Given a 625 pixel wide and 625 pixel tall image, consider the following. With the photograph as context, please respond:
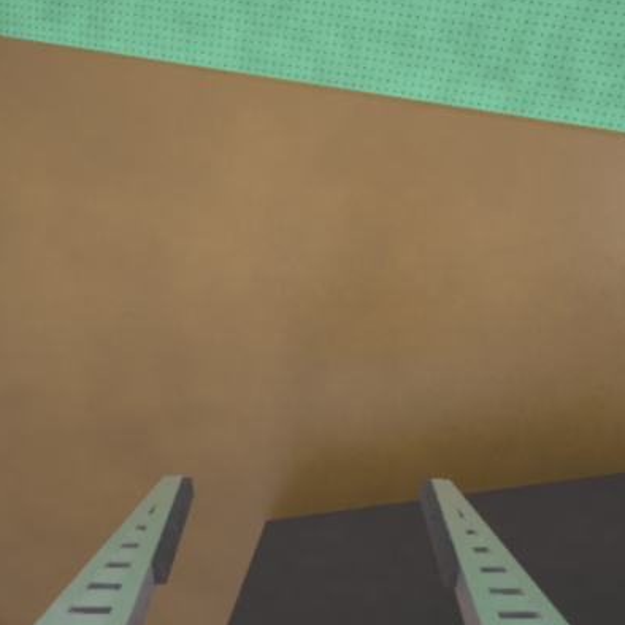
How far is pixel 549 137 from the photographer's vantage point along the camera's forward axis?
0.152 meters

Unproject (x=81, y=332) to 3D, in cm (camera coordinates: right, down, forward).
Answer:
(-8.5, 0.8, 18.7)

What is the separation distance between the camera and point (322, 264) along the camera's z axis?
0.169 m

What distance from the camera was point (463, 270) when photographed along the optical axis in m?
0.163

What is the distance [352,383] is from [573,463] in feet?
0.263

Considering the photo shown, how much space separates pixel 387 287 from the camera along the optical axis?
16.8 centimetres

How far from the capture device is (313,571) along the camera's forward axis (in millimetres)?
158

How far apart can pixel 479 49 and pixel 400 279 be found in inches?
35.41

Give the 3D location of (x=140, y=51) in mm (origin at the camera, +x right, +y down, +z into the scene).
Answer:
(-326, -493, 984)

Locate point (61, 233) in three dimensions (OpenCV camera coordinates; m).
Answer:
(-0.088, -0.027, 0.180)

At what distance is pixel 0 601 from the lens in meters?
0.222

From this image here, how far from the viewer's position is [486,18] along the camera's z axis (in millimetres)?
892

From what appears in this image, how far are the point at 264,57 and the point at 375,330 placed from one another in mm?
922

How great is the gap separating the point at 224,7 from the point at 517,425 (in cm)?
100.2

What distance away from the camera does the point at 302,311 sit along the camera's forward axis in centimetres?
17.4

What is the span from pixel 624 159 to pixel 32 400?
0.722 feet

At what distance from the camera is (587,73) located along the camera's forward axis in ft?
2.912
